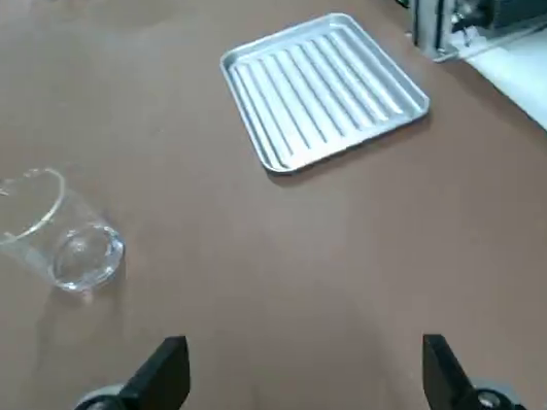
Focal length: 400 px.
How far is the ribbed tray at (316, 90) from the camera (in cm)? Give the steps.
True size ≈ 19.8 cm
Edges: (243, 118), (389, 57)
Apparent size = sqrt((389 - 243)^2 + (118 - 57)^2) = 158 px
Depth = focal length * true size / apparent size = 400 * 19.8 / 158 = 50.1 cm
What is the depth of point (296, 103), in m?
0.488
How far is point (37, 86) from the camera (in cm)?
60.9
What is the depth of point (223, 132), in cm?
48.0
